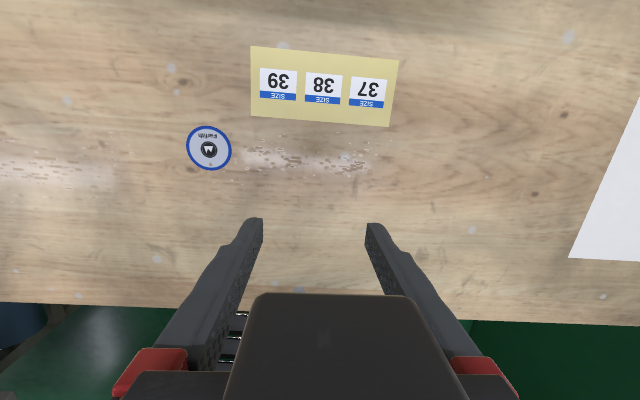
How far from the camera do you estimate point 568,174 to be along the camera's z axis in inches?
12.84

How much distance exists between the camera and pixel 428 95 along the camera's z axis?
0.950ft

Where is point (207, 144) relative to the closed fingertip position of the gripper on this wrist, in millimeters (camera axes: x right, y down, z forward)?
(-128, -86, 131)

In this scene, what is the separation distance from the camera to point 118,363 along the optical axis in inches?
56.94

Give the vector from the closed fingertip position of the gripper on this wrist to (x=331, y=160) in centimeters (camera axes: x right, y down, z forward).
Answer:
(1.7, -6.9, 14.2)

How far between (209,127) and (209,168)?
4.8 centimetres

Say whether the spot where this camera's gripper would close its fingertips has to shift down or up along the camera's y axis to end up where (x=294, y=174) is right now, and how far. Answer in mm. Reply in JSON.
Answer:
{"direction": "up", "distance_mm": 52}

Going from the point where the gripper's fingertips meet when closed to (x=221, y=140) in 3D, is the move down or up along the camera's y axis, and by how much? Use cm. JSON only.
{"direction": "up", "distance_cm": 9.0}

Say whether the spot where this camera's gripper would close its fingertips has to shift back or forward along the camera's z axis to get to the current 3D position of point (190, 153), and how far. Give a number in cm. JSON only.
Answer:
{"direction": "forward", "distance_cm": 13.3}

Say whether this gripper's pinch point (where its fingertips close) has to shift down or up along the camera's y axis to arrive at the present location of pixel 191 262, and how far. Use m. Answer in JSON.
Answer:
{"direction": "down", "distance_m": 0.065}

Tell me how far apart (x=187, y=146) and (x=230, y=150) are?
0.05 meters

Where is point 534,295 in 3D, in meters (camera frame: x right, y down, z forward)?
(0.326, 0.145, 0.387)

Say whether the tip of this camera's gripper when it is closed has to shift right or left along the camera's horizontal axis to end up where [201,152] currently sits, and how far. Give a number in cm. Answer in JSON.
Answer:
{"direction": "left", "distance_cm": 13.7}

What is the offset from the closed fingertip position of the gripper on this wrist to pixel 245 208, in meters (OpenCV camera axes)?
(-0.092, -0.010, 0.159)

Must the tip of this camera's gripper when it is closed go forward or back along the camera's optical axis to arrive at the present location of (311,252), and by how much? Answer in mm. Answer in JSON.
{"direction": "forward", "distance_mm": 182}

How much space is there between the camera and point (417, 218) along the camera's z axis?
13.34 inches

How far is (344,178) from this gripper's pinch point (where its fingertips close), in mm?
161

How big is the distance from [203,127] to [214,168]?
4.8 cm

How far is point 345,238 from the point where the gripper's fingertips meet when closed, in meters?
0.18

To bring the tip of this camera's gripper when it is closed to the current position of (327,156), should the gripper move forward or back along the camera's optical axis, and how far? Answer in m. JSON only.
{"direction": "forward", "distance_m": 0.141}
